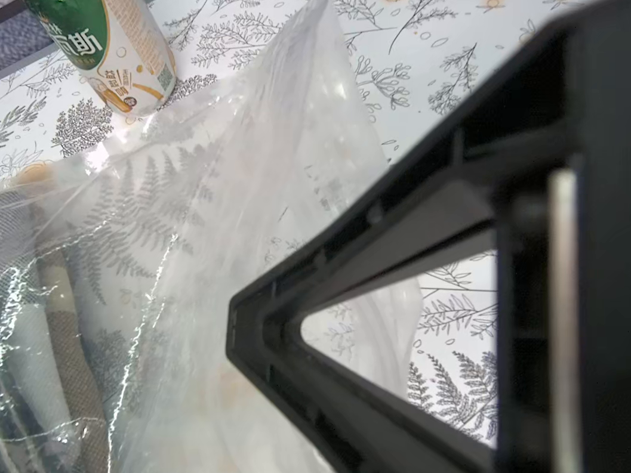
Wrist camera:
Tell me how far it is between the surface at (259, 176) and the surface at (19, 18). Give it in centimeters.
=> roughly 30.4 cm
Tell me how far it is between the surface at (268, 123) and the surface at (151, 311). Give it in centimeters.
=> roughly 15.2 cm
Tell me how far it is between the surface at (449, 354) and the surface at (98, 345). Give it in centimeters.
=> roughly 22.0 cm
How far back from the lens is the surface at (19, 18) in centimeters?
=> Maybe 36.1 cm.
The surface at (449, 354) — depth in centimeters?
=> Its depth is about 23.4 cm.
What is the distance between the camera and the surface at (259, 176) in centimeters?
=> About 28.5 cm from the camera.
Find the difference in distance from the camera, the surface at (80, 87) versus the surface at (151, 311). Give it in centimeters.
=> It's 8.2 cm farther away.
